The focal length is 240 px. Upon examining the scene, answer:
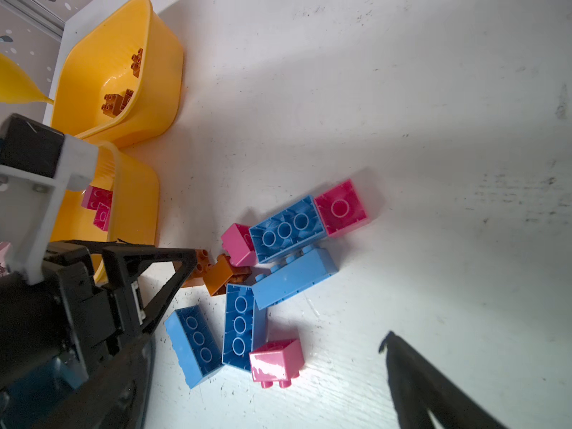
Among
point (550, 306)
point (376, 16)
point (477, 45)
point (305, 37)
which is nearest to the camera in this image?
point (550, 306)

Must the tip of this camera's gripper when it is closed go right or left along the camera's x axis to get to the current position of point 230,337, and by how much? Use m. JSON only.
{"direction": "left", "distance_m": 0.043}

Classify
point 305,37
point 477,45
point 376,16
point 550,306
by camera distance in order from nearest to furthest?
point 550,306 < point 477,45 < point 376,16 < point 305,37

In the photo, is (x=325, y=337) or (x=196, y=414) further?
(x=196, y=414)

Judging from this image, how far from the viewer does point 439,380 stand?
75 millimetres

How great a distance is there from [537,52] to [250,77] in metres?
0.235

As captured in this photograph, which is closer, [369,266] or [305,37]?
[369,266]

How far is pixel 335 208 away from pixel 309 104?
0.353 ft

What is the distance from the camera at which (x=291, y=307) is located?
21.3cm

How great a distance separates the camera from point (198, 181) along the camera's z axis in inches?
11.21

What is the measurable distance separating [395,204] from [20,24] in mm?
940

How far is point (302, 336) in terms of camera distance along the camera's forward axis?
206 mm

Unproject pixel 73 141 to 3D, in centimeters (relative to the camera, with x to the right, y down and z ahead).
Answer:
(-13.7, -4.4, 14.4)

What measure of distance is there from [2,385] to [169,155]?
256 mm

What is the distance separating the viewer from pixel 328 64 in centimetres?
23.3

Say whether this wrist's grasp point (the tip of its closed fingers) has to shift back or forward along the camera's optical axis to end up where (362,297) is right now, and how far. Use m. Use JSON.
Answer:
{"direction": "forward", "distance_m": 0.095}

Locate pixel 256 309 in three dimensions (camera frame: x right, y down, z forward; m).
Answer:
(-0.026, 0.075, 0.202)

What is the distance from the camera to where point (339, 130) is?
0.718ft

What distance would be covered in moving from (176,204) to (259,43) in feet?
0.672

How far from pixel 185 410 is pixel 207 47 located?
1.336ft

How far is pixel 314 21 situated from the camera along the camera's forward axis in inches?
9.76

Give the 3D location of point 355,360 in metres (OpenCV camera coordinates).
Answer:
(0.051, 0.102, 0.187)

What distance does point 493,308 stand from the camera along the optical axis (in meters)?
0.160

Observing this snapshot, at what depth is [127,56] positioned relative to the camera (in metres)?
0.370

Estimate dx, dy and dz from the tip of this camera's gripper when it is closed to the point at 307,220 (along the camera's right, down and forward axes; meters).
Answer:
(0.024, -0.045, 0.100)

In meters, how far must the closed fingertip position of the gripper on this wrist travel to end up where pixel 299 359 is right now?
0.117

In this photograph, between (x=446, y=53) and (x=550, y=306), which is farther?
(x=446, y=53)
